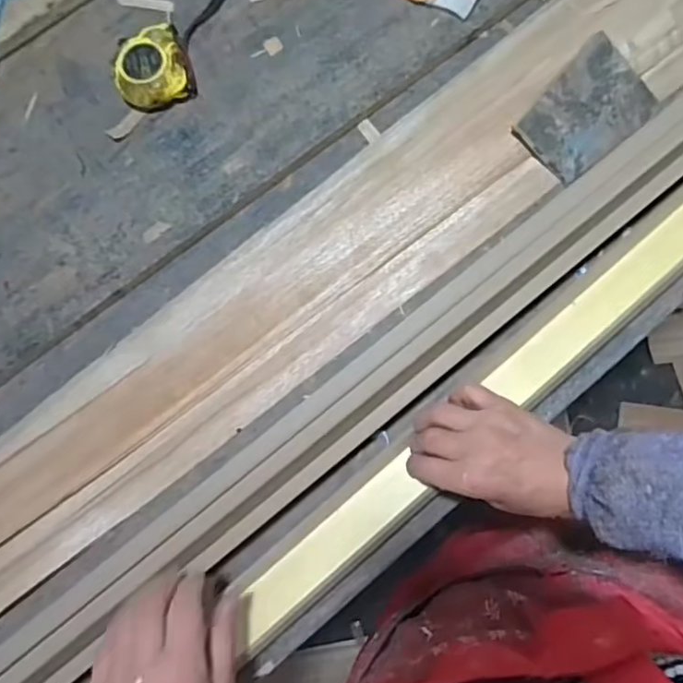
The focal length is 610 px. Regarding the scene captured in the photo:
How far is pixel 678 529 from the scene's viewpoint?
1.228 feet

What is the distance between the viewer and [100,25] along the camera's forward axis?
2.144 ft

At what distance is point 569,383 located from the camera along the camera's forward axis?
53.9 centimetres

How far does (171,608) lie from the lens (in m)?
0.43

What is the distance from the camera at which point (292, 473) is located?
0.53 metres

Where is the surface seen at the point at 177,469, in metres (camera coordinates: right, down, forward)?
(-0.152, 0.120, 0.587)

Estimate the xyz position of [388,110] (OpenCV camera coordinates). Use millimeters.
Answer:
(50, -238, 616)

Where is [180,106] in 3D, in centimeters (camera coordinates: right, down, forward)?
(-16.3, -24.3, 63.2)

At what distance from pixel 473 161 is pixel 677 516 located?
0.37 metres

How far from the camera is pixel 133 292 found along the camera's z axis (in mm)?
603

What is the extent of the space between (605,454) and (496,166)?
30.7cm

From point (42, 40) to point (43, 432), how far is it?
0.41 metres

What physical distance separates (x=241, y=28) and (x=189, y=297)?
0.968 ft

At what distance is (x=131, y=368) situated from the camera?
1.976 feet

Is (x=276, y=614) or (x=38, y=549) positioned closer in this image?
(x=276, y=614)

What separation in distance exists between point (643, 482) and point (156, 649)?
0.34 meters

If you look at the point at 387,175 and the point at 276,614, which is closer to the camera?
the point at 276,614

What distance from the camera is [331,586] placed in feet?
1.74

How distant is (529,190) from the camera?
1.929 feet

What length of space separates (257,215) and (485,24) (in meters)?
0.30
